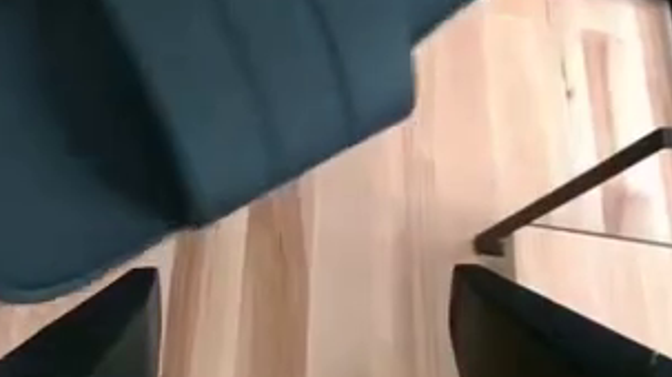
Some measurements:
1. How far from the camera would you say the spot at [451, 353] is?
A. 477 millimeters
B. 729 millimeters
A
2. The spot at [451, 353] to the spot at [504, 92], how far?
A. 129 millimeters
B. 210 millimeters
B
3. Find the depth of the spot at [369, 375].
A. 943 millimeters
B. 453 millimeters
B
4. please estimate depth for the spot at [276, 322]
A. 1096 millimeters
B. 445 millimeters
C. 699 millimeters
B
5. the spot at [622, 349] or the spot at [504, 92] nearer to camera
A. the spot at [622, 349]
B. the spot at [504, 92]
A
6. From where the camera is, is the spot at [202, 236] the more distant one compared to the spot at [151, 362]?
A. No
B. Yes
B
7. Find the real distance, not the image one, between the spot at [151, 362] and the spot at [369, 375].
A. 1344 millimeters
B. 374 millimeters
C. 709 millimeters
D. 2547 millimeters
B
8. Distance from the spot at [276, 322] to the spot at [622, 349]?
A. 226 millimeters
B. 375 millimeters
B
